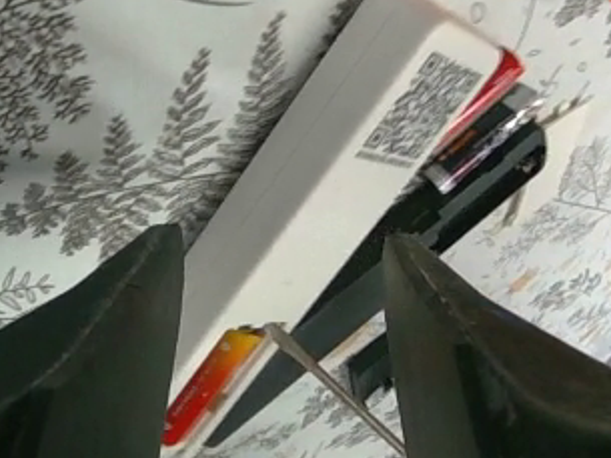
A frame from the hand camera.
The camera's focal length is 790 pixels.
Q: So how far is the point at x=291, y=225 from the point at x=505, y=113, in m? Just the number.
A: 0.096
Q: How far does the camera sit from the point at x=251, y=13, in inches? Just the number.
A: 5.9
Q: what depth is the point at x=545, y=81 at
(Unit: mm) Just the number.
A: 255
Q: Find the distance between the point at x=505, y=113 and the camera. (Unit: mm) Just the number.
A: 238
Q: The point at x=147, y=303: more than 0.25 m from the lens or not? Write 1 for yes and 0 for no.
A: 0
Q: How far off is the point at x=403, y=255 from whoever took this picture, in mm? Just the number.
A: 130
